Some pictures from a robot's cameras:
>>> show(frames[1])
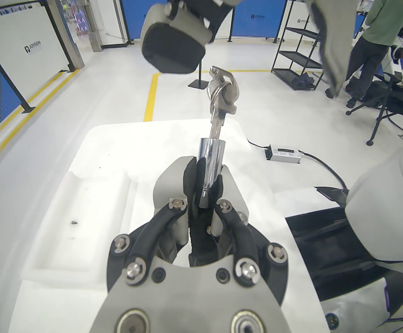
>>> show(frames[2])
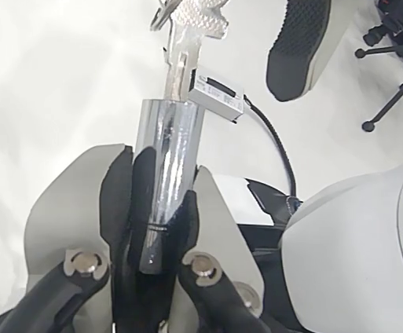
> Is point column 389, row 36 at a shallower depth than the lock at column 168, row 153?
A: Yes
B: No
B
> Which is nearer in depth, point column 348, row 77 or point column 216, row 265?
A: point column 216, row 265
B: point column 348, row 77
A
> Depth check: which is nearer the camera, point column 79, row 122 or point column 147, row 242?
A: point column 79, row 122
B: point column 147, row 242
B
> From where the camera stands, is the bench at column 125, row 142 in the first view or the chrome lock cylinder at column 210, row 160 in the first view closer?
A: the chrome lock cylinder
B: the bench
A
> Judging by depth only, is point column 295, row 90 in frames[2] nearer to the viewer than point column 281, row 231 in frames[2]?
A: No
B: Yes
B
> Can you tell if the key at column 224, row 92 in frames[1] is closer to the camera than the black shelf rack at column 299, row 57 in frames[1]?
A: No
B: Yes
B
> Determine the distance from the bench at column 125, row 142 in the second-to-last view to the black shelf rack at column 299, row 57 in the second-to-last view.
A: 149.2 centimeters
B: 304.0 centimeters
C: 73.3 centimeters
B
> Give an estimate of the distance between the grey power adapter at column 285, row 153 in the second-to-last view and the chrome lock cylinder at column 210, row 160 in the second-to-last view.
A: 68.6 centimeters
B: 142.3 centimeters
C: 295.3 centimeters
B
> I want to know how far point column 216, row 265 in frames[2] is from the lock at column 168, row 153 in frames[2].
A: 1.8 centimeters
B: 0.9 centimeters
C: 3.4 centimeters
C
